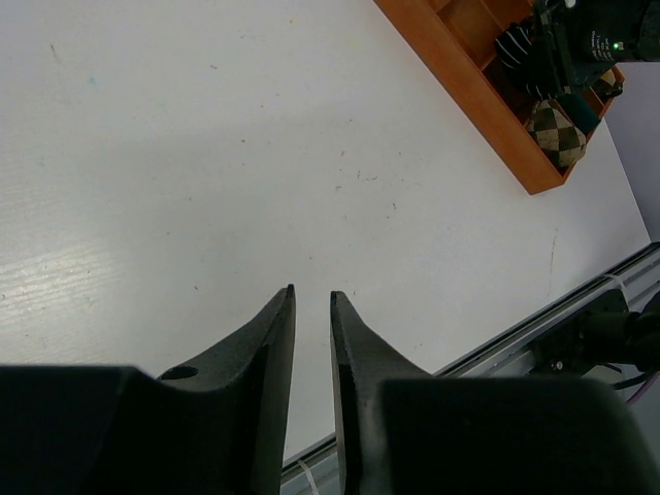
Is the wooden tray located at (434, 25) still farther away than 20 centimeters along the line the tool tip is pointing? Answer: yes
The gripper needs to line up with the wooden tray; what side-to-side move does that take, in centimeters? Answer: 12.1 centimeters to the right
